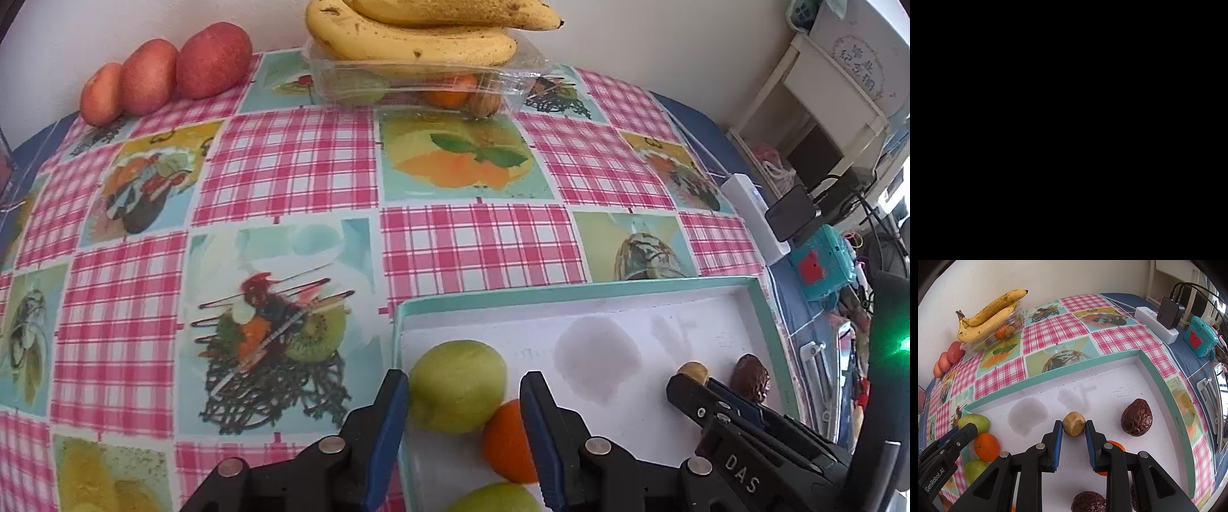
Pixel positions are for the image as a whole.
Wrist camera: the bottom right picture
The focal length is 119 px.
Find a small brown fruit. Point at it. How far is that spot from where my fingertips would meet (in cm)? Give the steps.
Where the fingertips would meet: at (1073, 425), depth ≈ 12.9 cm
Small brown fruit: at (1074, 424), depth ≈ 11.4 cm
Ahead = object depth - fingertip depth = 11.4 - 12.9 = -1.5 cm
Right of the fingertips ≈ 0.1 cm
Down from the fingertips ≈ -0.6 cm
Distance = √(ahead² + right² + down²) = √((-1.5)² + 0.1² + (-0.6)²) = 1.6 cm
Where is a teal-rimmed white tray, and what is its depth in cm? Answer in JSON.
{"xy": [1158, 374], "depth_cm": 11.8}
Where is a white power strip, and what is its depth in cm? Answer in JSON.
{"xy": [1156, 324], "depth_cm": 17.5}
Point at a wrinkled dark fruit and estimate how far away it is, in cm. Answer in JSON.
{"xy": [1137, 417], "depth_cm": 9.9}
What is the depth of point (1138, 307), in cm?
20.1
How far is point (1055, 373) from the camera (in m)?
0.138
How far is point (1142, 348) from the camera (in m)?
0.167
